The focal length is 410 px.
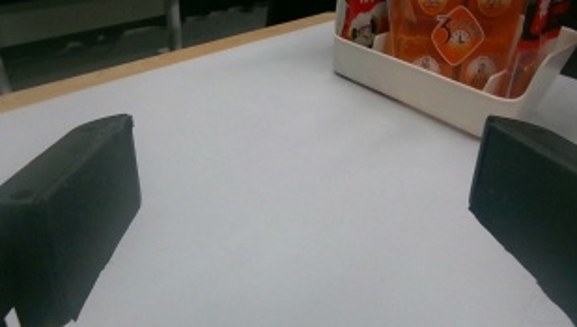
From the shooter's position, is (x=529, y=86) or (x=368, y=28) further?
(x=368, y=28)

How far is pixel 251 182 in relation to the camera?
33.1 centimetres

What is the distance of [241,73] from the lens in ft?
1.616

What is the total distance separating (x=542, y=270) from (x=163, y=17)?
8.101 feet

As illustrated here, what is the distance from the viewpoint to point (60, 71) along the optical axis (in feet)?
6.133

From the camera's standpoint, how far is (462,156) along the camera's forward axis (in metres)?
0.388

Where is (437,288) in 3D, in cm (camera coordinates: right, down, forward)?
(9.6, 8.0, 26.4)

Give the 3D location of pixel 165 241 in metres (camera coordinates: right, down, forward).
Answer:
(-0.083, 0.053, 0.274)

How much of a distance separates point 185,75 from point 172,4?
153.0 centimetres

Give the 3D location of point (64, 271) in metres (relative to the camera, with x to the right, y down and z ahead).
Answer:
(-0.038, 0.018, 0.068)

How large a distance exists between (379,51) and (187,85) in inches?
8.75

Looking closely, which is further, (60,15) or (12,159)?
(60,15)

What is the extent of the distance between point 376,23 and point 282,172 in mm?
230

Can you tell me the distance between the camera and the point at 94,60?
1.996 m

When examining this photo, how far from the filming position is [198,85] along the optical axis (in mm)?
462

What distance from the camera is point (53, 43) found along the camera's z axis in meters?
1.980

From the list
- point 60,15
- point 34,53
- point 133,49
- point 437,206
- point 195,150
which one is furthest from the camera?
point 133,49

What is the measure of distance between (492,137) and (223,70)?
439 millimetres

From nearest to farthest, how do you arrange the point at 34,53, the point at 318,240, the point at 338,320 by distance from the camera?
the point at 338,320 → the point at 318,240 → the point at 34,53

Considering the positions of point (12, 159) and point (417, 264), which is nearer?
point (417, 264)

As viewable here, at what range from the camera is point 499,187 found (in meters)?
0.091

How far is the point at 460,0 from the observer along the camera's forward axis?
0.421 m

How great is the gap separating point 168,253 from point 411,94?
30.2cm
